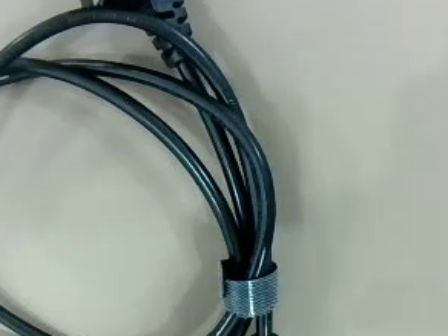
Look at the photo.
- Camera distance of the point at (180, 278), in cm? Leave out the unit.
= 21.0
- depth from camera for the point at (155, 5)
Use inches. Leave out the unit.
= 7.4
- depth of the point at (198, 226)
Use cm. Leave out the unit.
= 20.9
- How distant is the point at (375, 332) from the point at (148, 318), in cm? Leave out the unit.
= 9.1
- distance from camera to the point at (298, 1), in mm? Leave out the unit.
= 206
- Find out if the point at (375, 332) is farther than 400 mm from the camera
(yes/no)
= No.
